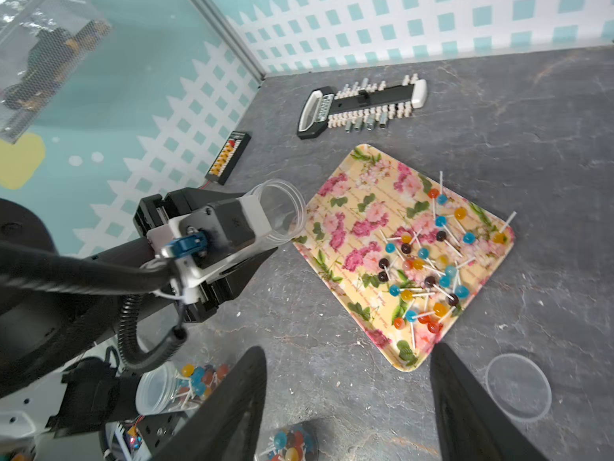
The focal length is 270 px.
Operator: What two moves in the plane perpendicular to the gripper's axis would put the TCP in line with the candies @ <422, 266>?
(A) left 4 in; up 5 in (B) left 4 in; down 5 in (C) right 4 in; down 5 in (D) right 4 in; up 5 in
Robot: (C) right 4 in; down 5 in
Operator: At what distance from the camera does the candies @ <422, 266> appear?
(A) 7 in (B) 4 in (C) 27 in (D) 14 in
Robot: (D) 14 in
